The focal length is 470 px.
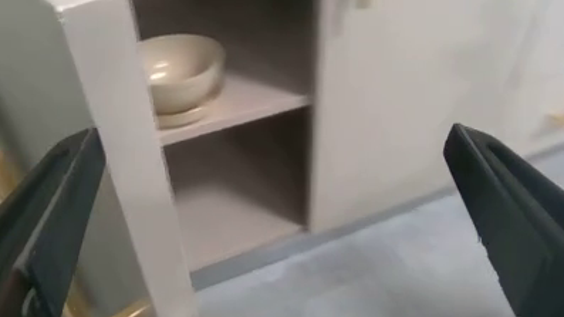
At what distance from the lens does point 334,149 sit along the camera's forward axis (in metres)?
0.788

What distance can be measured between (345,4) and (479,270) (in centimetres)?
65.6

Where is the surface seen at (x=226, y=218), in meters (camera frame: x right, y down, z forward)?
(-0.113, 0.119, 0.927)

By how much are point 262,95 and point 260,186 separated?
0.315 meters

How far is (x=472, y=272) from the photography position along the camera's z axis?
0.992 meters

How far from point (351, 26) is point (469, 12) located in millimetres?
221

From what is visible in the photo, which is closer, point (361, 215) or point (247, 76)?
point (247, 76)

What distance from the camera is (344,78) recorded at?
0.702 meters

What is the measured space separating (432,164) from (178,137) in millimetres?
542

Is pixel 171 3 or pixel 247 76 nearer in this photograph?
pixel 247 76

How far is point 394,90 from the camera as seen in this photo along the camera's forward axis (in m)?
0.769

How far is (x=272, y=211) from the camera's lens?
3.105 ft

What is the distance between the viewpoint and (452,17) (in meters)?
0.736

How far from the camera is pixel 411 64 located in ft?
2.464

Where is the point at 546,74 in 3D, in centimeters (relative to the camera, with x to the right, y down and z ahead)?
(52.0, -16.6, 96.6)

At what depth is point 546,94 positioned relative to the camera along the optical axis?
39.86 inches

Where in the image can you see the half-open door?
(110, 114)

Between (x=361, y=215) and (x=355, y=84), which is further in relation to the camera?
(x=361, y=215)
